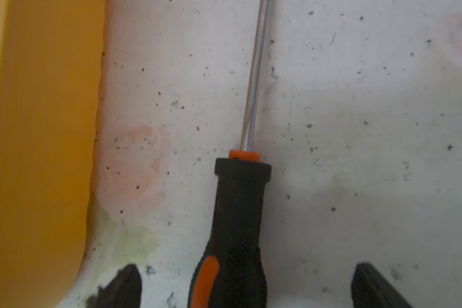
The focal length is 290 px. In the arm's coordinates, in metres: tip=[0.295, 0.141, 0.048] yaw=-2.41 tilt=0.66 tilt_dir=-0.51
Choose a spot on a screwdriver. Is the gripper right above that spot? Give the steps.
Screwdriver: at (235, 245)
Where the gripper would land: (256, 258)
Gap right in the image ≈ -0.007 m
Gap up in the image ≈ 0.005 m
Image right, in the arm's axes = (cos(yaw), sin(yaw)) = (cos(-2.41), sin(-2.41)) = (-0.744, -0.668)
Image up, in the arm's axes = (-sin(yaw), cos(yaw)) = (0.668, -0.744)
Move = gap right · image right + gap up · image up = -0.007 · (-0.744, -0.668) + 0.005 · (0.668, -0.744) = (0.009, 0.001) m
New position = tip + move = (0.295, 0.141) + (0.009, 0.001) = (0.304, 0.142) m
Distance to move = √(0.009² + 0.001²) = 0.009 m
Lined up (within 0.02 m)? 0.009 < 0.02, so yes
